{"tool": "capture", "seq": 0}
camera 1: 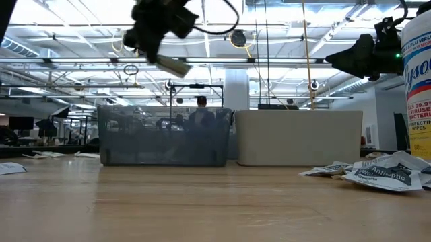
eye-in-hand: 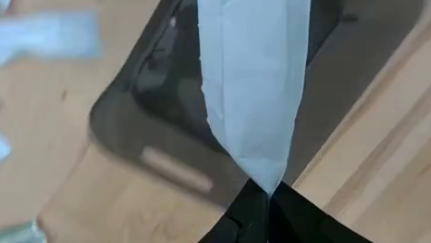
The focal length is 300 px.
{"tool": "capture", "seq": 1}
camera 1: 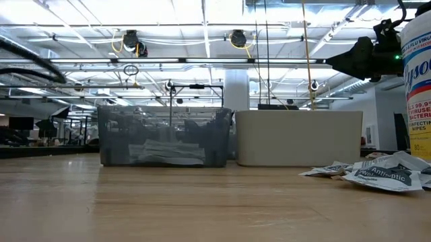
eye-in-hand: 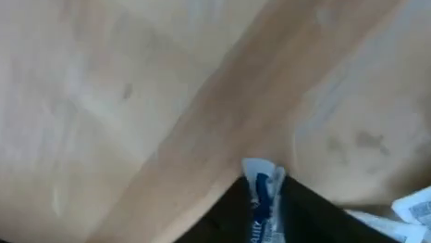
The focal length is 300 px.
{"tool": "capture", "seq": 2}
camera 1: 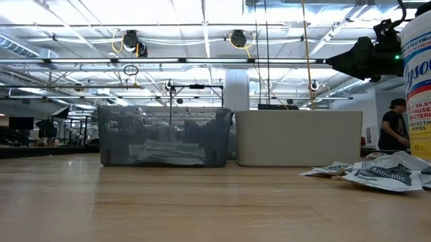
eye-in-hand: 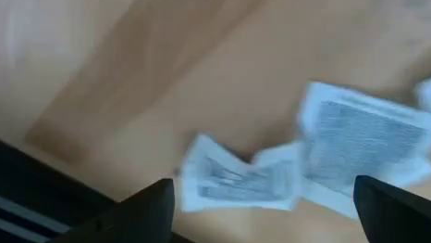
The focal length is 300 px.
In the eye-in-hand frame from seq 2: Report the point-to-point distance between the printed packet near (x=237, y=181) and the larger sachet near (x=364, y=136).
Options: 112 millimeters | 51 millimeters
51 millimeters
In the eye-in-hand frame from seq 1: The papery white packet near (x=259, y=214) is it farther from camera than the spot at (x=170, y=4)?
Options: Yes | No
Yes
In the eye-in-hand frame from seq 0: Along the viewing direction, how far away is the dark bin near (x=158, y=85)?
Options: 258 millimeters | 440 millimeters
258 millimeters
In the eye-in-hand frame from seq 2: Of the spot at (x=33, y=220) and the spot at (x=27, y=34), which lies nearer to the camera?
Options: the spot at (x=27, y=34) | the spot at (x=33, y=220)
the spot at (x=27, y=34)
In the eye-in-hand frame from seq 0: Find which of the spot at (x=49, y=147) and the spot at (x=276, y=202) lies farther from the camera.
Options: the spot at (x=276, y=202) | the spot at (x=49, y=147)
the spot at (x=49, y=147)
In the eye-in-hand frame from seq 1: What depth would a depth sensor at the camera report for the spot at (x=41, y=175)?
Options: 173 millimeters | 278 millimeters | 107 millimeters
107 millimeters
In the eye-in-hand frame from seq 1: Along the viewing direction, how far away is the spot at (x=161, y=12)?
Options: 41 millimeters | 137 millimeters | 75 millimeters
75 millimeters
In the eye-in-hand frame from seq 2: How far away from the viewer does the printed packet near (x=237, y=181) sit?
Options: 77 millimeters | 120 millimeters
120 millimeters
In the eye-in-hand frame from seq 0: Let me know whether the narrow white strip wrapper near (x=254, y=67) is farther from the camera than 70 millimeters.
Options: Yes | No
Yes
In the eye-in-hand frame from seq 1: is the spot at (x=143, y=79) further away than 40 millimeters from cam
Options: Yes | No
Yes
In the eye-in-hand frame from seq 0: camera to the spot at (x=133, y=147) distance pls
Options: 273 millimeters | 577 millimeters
273 millimeters
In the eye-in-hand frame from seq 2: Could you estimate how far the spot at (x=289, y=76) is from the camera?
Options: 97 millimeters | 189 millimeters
97 millimeters
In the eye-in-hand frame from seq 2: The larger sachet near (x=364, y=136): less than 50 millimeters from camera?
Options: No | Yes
No
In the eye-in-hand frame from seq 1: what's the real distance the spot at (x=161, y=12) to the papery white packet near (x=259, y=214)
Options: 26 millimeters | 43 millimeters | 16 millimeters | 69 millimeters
69 millimeters
